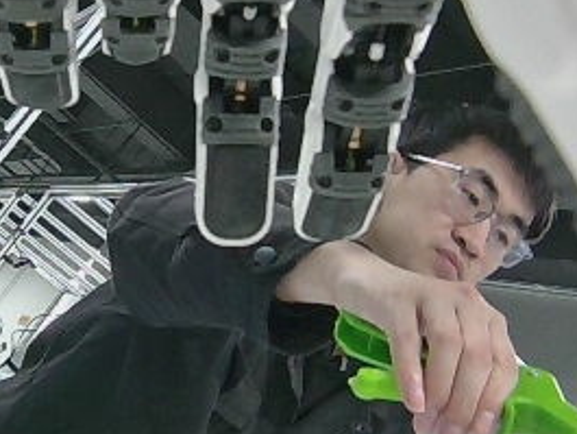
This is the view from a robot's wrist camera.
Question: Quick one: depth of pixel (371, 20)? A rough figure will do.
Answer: about 18 cm

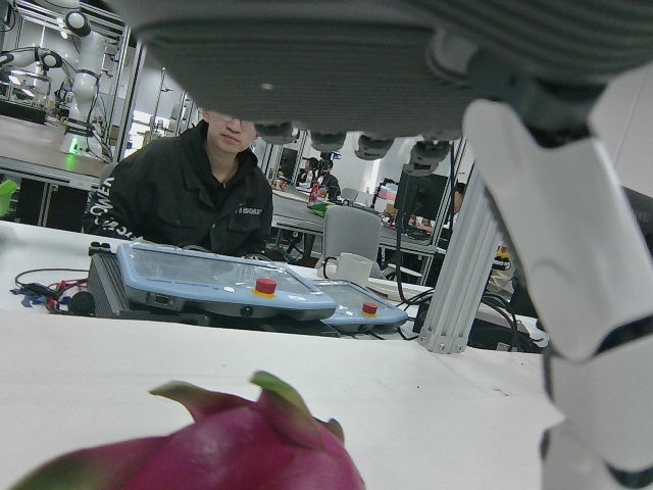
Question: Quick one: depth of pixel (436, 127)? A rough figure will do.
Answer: about 10 cm

